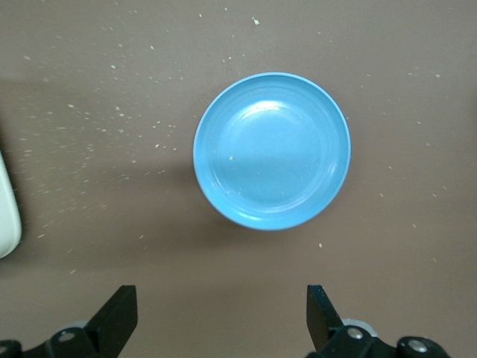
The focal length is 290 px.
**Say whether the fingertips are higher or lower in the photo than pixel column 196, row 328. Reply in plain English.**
In the photo, the fingertips appear higher than pixel column 196, row 328.

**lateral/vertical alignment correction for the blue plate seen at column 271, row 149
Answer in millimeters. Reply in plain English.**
The move is 50 millimeters right and 86 millimeters up.

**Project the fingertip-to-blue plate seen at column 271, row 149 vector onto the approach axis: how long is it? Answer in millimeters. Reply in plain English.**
222 millimeters or so.

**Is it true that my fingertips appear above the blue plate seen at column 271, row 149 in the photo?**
No.

